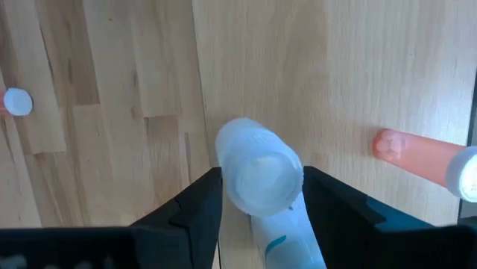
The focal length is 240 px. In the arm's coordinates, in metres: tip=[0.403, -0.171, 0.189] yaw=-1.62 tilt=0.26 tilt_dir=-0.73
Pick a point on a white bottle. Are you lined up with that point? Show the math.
White bottle: at (260, 178)
Where the gripper would land: (266, 176)
Offset right in the image ≈ -0.006 m
Offset up in the image ≈ 0.005 m
Image right, in the arm's axes = (cos(yaw), sin(yaw)) = (cos(-1.62), sin(-1.62)) = (-0.049, -0.999)
Image up, in the arm's axes = (-sin(yaw), cos(yaw)) = (0.999, -0.049)
Move = offset right × image right + offset up × image up = -0.006 × (-0.049, -0.999) + 0.005 × (0.999, -0.049) = (0.005, 0.006) m
New position = tip + move = (0.403, -0.171) + (0.005, 0.006) = (0.408, -0.165) m
Distance to move = √(0.005² + 0.006²) = 0.008 m
Lined up (within 0.02 m)? 0.008 < 0.02, so yes
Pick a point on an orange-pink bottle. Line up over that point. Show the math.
Orange-pink bottle: at (417, 158)
Where the gripper would land: (266, 176)
Offset right in the image ≈ 0.095 m
Offset up in the image ≈ 0.002 m
Image right, in the arm's axes = (cos(yaw), sin(yaw)) = (cos(-1.62), sin(-1.62)) = (-0.049, -0.999)
Image up, in the arm's axes = (-sin(yaw), cos(yaw)) = (0.999, -0.049)
Move = offset right × image right + offset up × image up = 0.095 × (-0.049, -0.999) + 0.002 × (0.999, -0.049) = (-0.003, -0.095) m
New position = tip + move = (0.403, -0.171) + (-0.003, -0.095) = (0.400, -0.266) m
Distance to move = √((-0.003)² + (-0.095)²) = 0.095 m
Lined up to begin with (within 0.02 m)? 0.095 ≥ 0.02, so no
